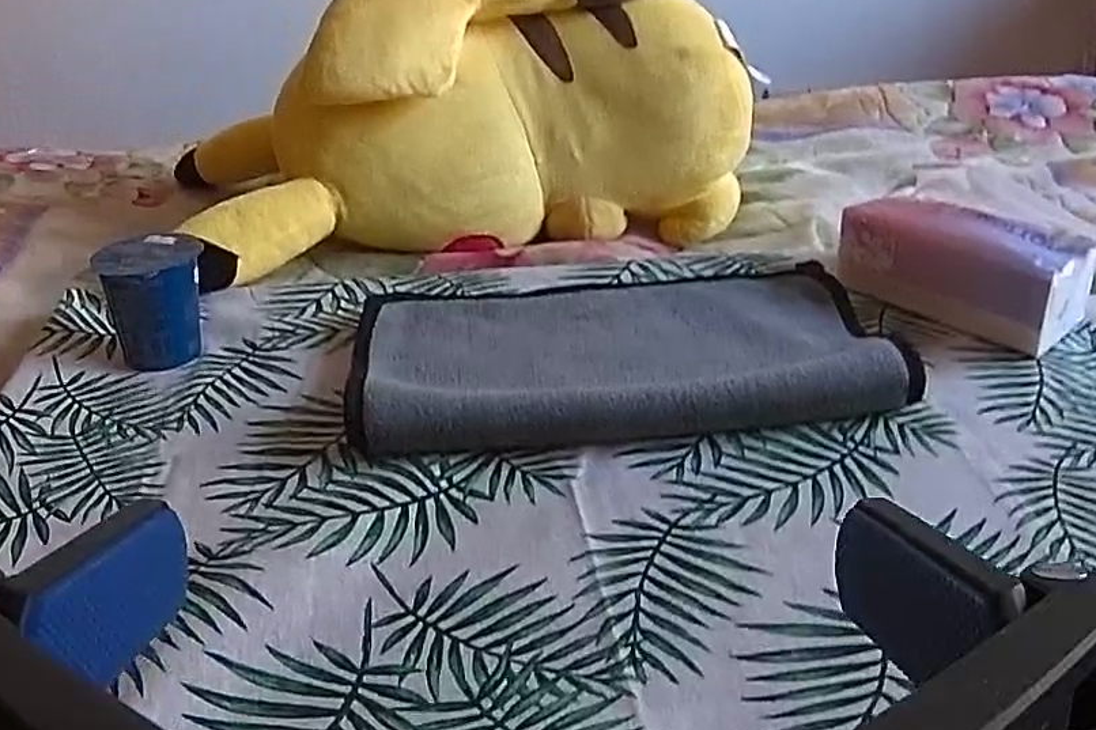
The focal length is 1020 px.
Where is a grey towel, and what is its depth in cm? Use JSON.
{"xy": [626, 363], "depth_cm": 52.8}
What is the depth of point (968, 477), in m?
0.428
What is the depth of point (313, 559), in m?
0.384
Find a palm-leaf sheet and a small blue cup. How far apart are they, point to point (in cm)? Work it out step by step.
Palm-leaf sheet: at (510, 598), depth ~ 37.0 cm
Small blue cup: at (152, 302), depth ~ 53.4 cm
Offset in the image plane ~ 22.6 cm
Depth offset = 53.4 - 37.0 = 16.4 cm
Distance = sqrt(offset in the image plane**2 + depth offset**2) = sqrt(22.6**2 + 16.4**2) = 27.9 cm
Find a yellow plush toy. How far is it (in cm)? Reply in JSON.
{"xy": [510, 123], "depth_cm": 74.6}
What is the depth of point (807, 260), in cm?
66.6
